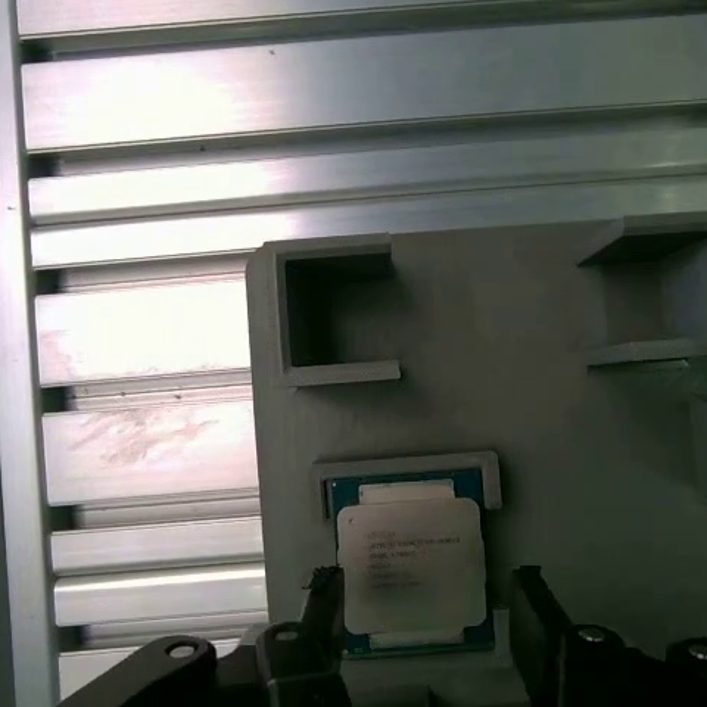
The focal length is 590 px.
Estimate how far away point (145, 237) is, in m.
0.197
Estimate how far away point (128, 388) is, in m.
0.196
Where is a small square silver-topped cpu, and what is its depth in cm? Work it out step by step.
Position in the image: (413, 558)
Endpoints: (408, 501), (417, 644)
Apparent span = sqrt((417 - 408)^2 + (644 - 501)^2) = 143 px
Physical span: about 4.3 cm
Depth = focal length * physical span / apparent span = 590 * 4.3 / 143 = 17.7 cm
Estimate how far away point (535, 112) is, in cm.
19.9
